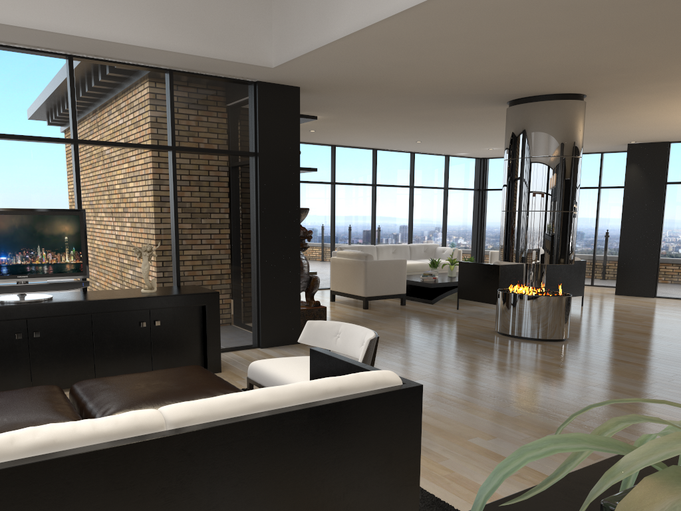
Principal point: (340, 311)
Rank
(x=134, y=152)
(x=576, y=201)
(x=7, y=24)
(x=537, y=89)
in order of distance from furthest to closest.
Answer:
1. (x=576, y=201)
2. (x=537, y=89)
3. (x=134, y=152)
4. (x=7, y=24)

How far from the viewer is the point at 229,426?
1.90 m

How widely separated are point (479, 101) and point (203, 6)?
335cm

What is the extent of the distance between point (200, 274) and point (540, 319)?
151 inches

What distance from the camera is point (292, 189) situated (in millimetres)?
6236

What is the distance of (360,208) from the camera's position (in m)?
11.7

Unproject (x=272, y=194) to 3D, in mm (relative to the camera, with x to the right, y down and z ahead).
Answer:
(-710, -1220, 6116)

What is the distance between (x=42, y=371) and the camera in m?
4.57

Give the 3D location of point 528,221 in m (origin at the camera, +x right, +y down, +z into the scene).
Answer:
(2.13, -1.02, 6.67)

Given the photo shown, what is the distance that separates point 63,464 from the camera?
64.2 inches

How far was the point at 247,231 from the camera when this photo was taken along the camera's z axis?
20.1 feet

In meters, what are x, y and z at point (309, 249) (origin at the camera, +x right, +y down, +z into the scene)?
(-0.59, -1.18, 11.17)

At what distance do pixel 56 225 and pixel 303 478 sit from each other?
359cm

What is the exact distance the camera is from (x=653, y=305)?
973 cm

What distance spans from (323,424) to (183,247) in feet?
13.4

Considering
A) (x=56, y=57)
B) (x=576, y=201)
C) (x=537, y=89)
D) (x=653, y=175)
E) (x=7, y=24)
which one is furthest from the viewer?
(x=653, y=175)

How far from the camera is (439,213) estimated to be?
12878 millimetres

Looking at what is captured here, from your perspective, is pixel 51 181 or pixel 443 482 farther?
pixel 51 181

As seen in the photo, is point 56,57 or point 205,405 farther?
point 56,57

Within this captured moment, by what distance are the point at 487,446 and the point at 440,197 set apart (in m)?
9.83

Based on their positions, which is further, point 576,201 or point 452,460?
point 576,201

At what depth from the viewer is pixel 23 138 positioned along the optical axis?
485 centimetres

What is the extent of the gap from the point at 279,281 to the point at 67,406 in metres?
3.51
